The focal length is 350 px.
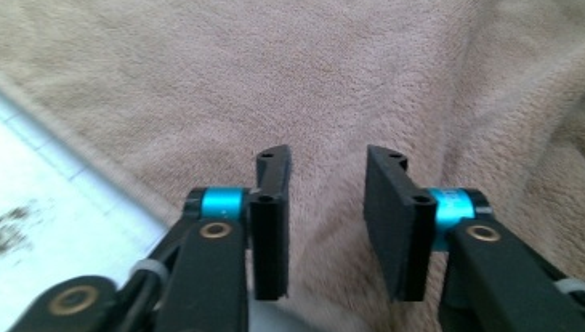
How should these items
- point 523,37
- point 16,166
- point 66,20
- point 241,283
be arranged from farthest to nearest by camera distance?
point 523,37, point 66,20, point 16,166, point 241,283

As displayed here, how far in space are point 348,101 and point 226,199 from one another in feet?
0.379

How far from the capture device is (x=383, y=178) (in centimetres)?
9.0

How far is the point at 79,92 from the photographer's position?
0.556 ft

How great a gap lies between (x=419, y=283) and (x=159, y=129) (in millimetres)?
131

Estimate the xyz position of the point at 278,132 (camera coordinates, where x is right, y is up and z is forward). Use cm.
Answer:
(-0.7, 1.6, 16.7)

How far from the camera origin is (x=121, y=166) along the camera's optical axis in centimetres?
15.1

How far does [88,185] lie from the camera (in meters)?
0.145

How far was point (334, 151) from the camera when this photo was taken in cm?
16.4

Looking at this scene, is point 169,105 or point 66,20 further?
point 66,20

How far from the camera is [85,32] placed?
0.191 metres

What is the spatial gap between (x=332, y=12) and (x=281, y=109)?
0.090m

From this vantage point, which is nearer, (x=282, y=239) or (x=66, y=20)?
(x=282, y=239)

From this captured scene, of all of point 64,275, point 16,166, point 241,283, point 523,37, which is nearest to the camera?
point 241,283

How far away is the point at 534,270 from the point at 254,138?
12.4 cm

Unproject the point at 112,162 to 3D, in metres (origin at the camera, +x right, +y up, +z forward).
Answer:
(-0.078, 0.001, 0.151)

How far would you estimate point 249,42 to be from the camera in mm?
199

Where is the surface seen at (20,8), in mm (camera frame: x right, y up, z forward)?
(-157, 90, 198)

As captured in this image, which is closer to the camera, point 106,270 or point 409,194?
point 409,194

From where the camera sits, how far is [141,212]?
0.141m

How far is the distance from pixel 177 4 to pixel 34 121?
0.106 meters

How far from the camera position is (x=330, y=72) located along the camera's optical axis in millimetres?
192
